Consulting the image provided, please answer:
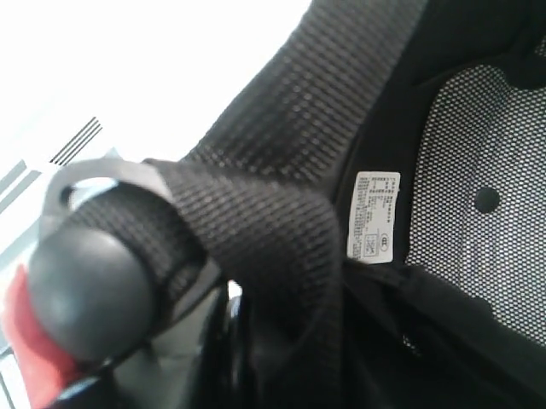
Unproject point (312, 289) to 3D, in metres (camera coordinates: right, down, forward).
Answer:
(0.007, 0.018, 0.073)

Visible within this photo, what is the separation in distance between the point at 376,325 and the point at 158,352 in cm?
4.3

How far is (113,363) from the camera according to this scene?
0.233ft

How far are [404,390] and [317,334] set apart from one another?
0.056ft

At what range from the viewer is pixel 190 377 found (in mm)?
68

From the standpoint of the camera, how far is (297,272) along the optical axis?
2.87 inches

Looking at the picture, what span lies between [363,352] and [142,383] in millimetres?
38

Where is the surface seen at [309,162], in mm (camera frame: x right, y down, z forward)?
(7, -4, 74)

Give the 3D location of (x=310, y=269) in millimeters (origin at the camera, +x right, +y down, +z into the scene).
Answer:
(7, 15, 73)

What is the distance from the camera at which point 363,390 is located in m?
0.07

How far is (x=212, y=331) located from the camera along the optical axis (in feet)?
0.29

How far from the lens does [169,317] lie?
0.239 ft

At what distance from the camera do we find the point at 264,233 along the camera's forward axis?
0.235 ft

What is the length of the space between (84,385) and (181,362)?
0.01 meters

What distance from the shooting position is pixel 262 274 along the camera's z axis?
72mm

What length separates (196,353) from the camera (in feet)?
0.25
